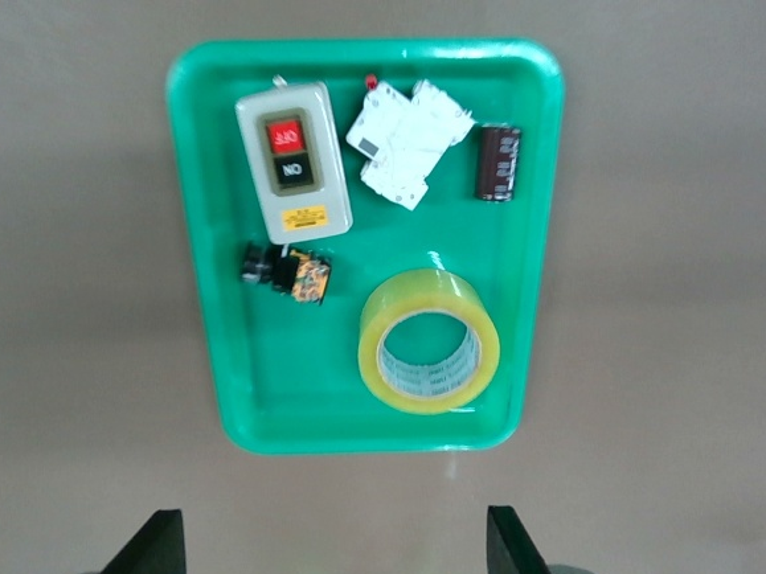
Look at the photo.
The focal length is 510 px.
Real dimensions only: which is smaller, the tray at [294, 396] or the tape at [433, 389]?
[1] the tray
[2] the tape
2
The tray at [294, 396]: which way does the tape at [433, 389] have to move to get there, right or left?
[1] right
[2] left
2
